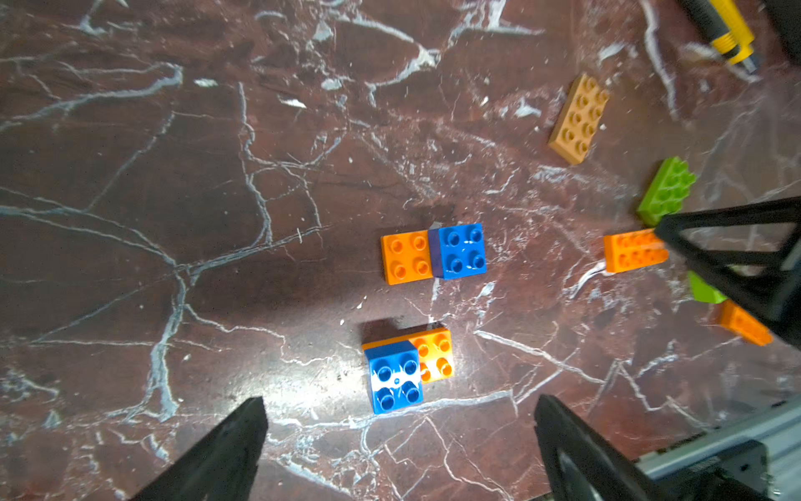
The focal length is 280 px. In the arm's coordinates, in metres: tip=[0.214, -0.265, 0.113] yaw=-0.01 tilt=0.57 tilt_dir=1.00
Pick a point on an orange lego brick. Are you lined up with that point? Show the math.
Orange lego brick: at (437, 354)
Spot straight below the gripper: (350, 329)
Error right in the picture ≈ 0.058 m
Error up in the picture ≈ -0.018 m
Picture right, in the arm's axes = (cos(yaw), sin(yaw)) = (cos(-0.01), sin(-0.01)) = (1.000, -0.010)
Picture up, in the arm's axes = (-sin(yaw), cos(yaw)) = (0.010, 1.000)
Move = error right × picture right + error up × picture up = 0.058 × (1.000, -0.010) + (-0.018) × (0.010, 1.000) = (0.058, -0.019) m
Goal = tip + move = (0.214, -0.265) + (0.058, -0.019) = (0.272, -0.284) m
Length of the move = √(0.058² + (-0.019)²) = 0.061 m
Lined up (within 0.02 m)? 0.061 ≥ 0.02, so no
